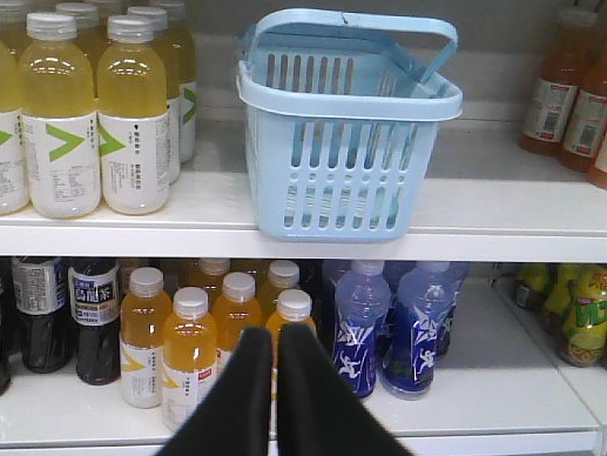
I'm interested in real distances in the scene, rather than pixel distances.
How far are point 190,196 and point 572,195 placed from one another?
0.470 metres

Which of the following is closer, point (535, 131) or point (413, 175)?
point (413, 175)

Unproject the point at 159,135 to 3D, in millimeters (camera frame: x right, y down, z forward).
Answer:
(-137, -87, 542)

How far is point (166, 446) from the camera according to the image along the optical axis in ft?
0.246

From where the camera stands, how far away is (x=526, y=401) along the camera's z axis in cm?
84.0

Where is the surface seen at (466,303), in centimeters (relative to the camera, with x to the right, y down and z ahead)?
(28.4, 13.2, 103.2)

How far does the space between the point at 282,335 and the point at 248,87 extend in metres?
0.396

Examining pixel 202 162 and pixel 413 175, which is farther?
pixel 202 162

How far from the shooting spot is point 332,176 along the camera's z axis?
20.76 inches

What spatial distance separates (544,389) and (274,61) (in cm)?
60.2

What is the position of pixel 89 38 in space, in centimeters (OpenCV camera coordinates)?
(-19.9, -17.7, 52.9)

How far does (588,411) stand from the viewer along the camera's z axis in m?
0.834

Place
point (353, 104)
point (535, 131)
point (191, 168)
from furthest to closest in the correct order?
point (535, 131), point (191, 168), point (353, 104)

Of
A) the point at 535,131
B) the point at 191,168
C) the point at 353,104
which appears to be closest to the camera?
the point at 353,104

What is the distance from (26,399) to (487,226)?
1.976 ft

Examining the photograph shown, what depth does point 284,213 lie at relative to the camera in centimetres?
54.1

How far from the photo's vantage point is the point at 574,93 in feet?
2.662

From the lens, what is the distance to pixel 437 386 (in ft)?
2.765

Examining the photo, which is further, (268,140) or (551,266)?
(551,266)

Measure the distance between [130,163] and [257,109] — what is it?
0.458ft

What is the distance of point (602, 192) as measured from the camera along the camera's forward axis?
0.761m

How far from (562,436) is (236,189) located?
0.550 metres

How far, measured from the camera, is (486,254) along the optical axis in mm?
635
